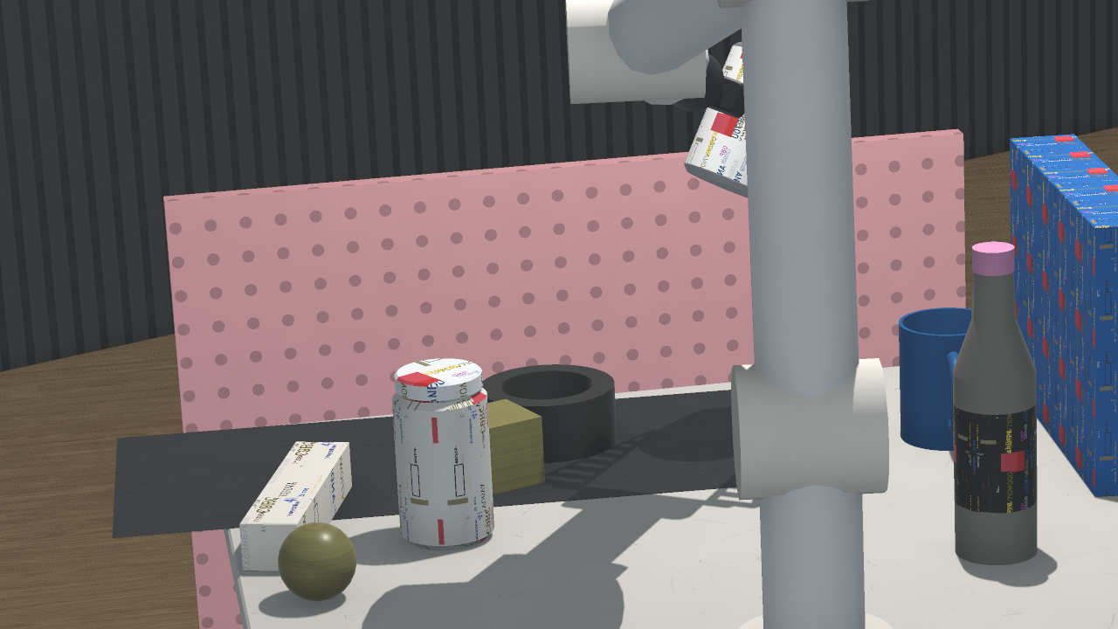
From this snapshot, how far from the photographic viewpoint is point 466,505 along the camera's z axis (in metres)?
2.498

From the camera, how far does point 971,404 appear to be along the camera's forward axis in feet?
7.876

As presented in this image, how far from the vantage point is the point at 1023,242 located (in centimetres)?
274.7

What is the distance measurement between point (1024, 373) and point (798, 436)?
0.317m

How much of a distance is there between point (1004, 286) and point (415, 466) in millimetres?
457

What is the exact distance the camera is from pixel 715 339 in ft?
10.571

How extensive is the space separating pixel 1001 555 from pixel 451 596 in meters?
0.400

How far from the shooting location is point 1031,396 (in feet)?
7.891

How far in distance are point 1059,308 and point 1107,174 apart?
11.4 centimetres

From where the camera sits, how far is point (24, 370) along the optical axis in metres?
5.918

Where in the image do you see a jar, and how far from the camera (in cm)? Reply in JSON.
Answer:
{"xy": [443, 454], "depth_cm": 248.3}

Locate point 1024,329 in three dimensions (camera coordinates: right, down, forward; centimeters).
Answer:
(38.4, 1.3, 276.7)

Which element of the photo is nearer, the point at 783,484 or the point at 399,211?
the point at 783,484

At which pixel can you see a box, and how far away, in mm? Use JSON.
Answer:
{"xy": [295, 500], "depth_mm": 2520}

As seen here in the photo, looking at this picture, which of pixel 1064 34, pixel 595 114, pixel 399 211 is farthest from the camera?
pixel 1064 34

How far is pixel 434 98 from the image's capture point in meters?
6.293

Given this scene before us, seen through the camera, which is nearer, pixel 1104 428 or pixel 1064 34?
pixel 1104 428

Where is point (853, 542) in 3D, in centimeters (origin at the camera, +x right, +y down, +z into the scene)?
(19.2, 14.8, 218.0)

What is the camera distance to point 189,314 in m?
3.130
